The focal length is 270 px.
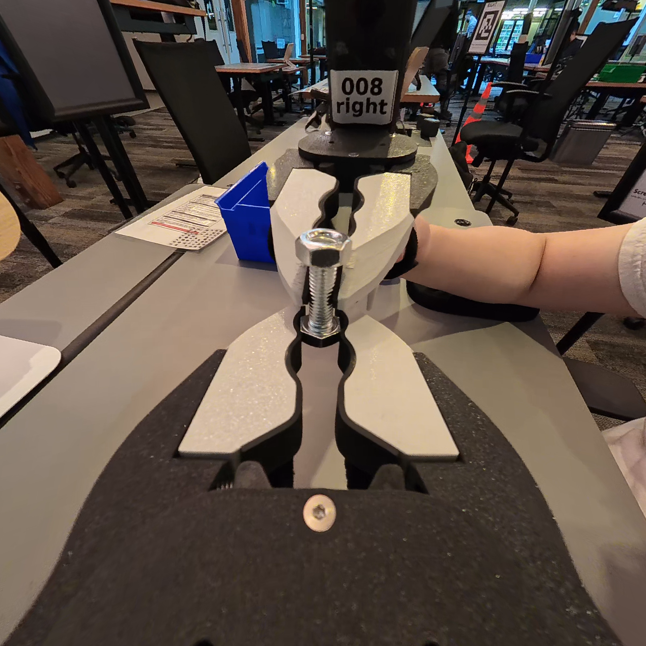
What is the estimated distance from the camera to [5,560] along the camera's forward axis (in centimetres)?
19.6

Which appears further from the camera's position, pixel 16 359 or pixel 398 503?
pixel 16 359

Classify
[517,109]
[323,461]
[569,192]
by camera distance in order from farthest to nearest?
[569,192], [517,109], [323,461]

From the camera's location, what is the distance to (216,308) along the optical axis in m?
0.39

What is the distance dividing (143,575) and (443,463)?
0.195 feet

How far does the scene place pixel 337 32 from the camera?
141mm

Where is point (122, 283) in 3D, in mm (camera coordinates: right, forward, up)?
(-313, 423, 62)

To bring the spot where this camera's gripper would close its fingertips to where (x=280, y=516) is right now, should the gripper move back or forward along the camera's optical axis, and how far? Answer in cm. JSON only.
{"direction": "back", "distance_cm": 9.6}

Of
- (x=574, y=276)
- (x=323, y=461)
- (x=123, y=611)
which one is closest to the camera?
(x=123, y=611)

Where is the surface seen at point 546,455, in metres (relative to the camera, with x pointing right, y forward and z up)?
(0.209, 0.254, -0.124)

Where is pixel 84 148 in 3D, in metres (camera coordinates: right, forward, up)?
(-2.357, 2.683, 1.724)

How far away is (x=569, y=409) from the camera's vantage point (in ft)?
0.94

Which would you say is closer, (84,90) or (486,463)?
(486,463)

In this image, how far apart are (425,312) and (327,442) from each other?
0.764 feet

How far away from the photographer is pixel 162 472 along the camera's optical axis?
0.192 feet

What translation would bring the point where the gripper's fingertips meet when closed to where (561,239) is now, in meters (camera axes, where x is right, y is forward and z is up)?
(0.280, 0.173, 0.091)

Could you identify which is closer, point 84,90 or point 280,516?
point 280,516

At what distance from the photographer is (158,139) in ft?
12.50

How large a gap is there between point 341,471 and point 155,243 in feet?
1.68

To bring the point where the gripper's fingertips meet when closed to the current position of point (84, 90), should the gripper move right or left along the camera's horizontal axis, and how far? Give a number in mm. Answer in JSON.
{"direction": "left", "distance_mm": 542}

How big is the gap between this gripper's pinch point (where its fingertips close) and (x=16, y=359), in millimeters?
397

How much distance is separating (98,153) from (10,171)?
3.997 ft

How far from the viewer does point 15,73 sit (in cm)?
209.9

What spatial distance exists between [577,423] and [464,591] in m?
0.34

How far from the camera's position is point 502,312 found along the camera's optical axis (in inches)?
14.57

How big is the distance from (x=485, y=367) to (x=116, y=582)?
1.190 ft

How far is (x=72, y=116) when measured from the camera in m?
0.61
